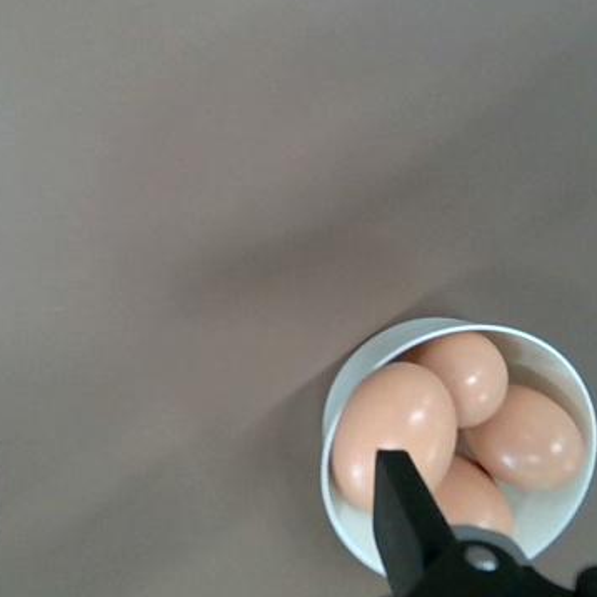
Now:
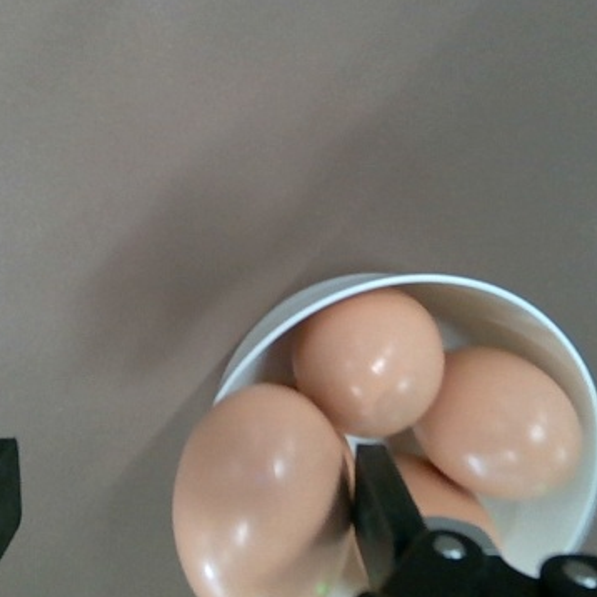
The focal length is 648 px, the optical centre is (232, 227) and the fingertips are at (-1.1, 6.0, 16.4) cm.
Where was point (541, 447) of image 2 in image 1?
[557, 457]
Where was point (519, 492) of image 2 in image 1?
[532, 484]
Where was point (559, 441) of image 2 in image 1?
[570, 455]
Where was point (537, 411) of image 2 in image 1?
[558, 433]
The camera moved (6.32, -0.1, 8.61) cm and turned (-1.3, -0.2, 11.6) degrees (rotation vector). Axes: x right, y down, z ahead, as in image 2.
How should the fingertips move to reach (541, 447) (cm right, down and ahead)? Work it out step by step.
In image 1: (557, 457)
Lens distortion: small
Without the rotation = (557, 457) rotated by (1.3, 0.2, -11.6) degrees = (596, 371)
Parallax in y = 371 - 447 = -76 px
Pixels from centre = 371 - 227 = 144 px
Depth = (focal length × move down - pixels from centre × move ahead) / parallax = (648 × (-0.1) - 144 × 8.61) / (-76) = (-64.8 - 1239.84) / (-76) = -1304.64 / (-76) = 17.2 cm
Right of the camera = (x - centre x) × depth / focal length = (541 - 232) × 17.2 / 648 = 8.2 cm
Down from the camera = (y - centre y) × depth / focal length = (447 - 227) × 17.2 / 648 = 5.8 cm
From the fingertips = (right, down, depth) - fingertips = (8.2, 5.8, 17.2) - (-1.1, 6.0, 16.4) = (9.3, -0.2, 0.8) cm
Between the fingers? no
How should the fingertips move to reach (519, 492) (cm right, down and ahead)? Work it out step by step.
In image 1: (532, 484)
Lens distortion: small
Without the rotation = (532, 484) rotated by (1.3, 0.2, -11.6) degrees = (576, 403)
Parallax in y = 403 - 492 = -89 px
Pixels from centre = 403 - 227 = 176 px
Depth = (focal length × move down - pixels from centre × move ahead) / parallax = (648 × (-0.1) - 176 × 8.61) / (-89) = (-64.8 - 1515.36) / (-89) = -1580.16 / (-89) = 17.8 cm
Right of the camera ≈ 8.0 cm
Down from the camera ≈ 7.4 cm
From the fingertips = (right, down, depth) - fingertips = (8.0, 7.4, 17.8) - (-1.1, 6.0, 16.4) = (9.1, 1.4, 1.4) cm
Between the fingers? no
